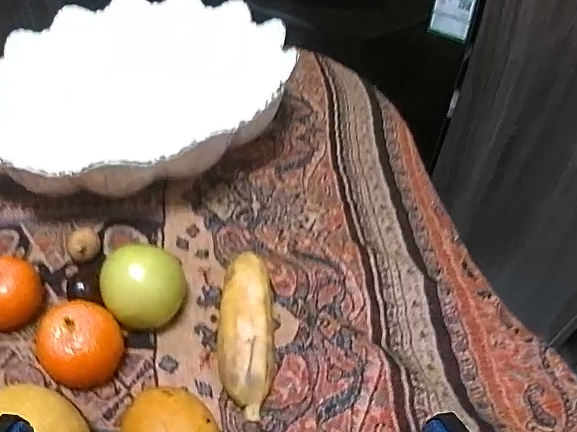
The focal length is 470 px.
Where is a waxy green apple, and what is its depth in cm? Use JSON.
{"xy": [142, 286], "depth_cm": 24.5}
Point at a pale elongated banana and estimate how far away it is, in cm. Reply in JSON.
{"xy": [247, 336], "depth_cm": 23.9}
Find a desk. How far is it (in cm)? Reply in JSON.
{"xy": [372, 290], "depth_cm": 27.6}
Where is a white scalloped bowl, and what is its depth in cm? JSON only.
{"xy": [130, 116], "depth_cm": 39.7}
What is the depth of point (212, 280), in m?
0.290
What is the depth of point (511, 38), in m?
0.380
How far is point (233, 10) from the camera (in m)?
0.399
